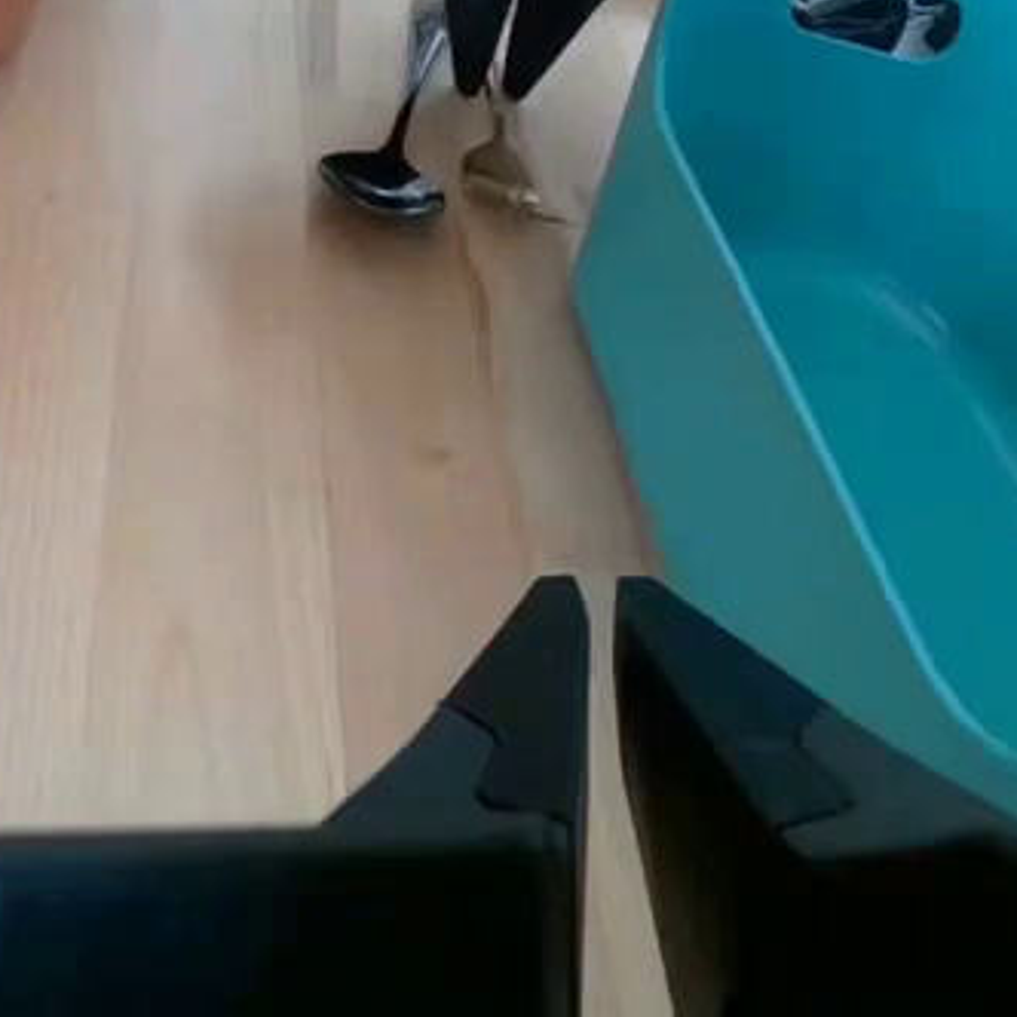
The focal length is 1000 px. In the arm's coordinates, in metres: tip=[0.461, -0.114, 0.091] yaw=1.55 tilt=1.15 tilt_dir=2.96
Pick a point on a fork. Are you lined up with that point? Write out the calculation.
Fork: at (510, 188)
Where the gripper would land, going straight down: (366, 915)
Offset right in the picture ≈ 0.024 m
Offset up in the picture ≈ 0.231 m
Picture right, in the arm's axes = (cos(yaw), sin(yaw)) = (cos(1.55), sin(1.55)) = (0.021, 1.000)
Picture up, in the arm's axes = (-sin(yaw), cos(yaw)) = (-1.000, 0.021)
Move = offset right × picture right + offset up × picture up = 0.024 × (0.021, 1.000) + 0.231 × (-1.000, 0.021) = (-0.230, 0.029) m
New position = tip + move = (0.461, -0.114) + (-0.230, 0.029) = (0.231, -0.085) m
Length of the move = √((-0.230)² + 0.029²) = 0.232 m
Lined up (within 0.02 m)? 0.232 ≥ 0.02, so no
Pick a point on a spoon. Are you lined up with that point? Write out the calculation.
Spoon: at (381, 188)
Where the gripper would land, going straight down: (366, 915)
Offset right in the picture ≈ -0.019 m
Offset up in the picture ≈ 0.197 m
Picture right, in the arm's axes = (cos(yaw), sin(yaw)) = (cos(1.55), sin(1.55)) = (0.021, 1.000)
Picture up, in the arm's axes = (-sin(yaw), cos(yaw)) = (-1.000, 0.021)
Move = offset right × picture right + offset up × picture up = -0.019 × (0.021, 1.000) + 0.197 × (-1.000, 0.021) = (-0.197, -0.015) m
New position = tip + move = (0.461, -0.114) + (-0.197, -0.015) = (0.264, -0.129) m
Length of the move = √((-0.197)² + (-0.015)²) = 0.198 m
Lined up (within 0.02 m)? 0.198 ≥ 0.02, so no
